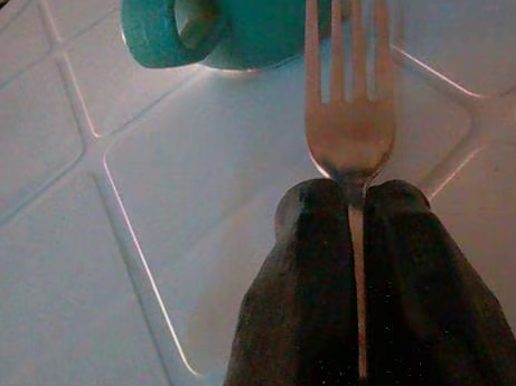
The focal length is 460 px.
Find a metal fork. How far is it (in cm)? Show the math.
Pixel: (349, 133)
Edge pixels: (313, 159), (387, 158)
Span in pixels = sqrt((387 - 313)^2 + (159 - 158)^2) = 74 px
Physical span ≈ 1.9 cm
Depth = focal length * physical span / span in pixels = 460 * 1.9 / 74 = 11.8 cm
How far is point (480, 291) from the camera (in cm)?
6.8
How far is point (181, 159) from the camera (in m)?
0.14
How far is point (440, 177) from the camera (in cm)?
11.1
